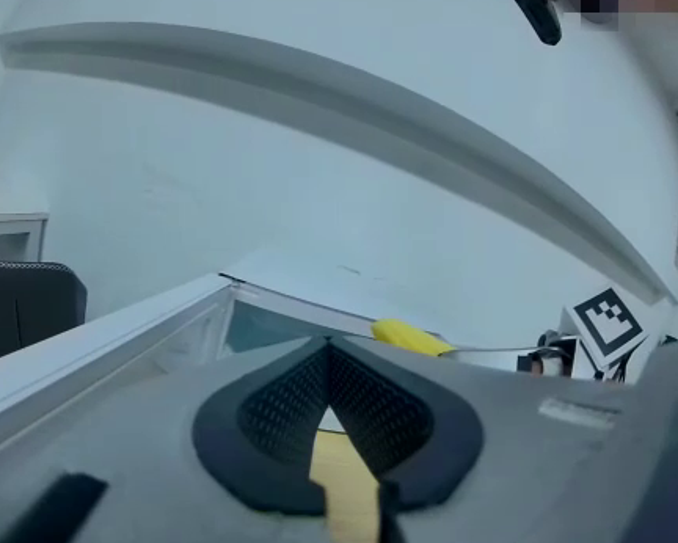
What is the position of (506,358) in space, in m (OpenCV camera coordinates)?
(0.146, 0.081, 0.187)

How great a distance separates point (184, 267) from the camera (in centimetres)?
65.6

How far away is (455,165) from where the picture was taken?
68.9cm

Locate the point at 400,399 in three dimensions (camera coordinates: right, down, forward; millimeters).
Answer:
(20, 42, 75)

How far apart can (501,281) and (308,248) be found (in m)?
0.72

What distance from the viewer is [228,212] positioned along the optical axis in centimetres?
63.7

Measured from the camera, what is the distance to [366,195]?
67.7cm

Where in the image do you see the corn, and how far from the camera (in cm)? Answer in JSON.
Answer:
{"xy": [413, 336], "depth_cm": 24.5}

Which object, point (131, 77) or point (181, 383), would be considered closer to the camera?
point (181, 383)

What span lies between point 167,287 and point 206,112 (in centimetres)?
57.8

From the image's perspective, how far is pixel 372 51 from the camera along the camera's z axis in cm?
43.2

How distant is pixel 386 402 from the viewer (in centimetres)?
8.1

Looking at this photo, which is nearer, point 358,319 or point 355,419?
point 355,419

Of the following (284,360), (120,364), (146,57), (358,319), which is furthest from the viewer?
(146,57)

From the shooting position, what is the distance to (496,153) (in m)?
0.62

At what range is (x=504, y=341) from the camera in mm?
881

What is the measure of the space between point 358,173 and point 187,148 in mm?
538

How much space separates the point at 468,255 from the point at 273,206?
659 mm
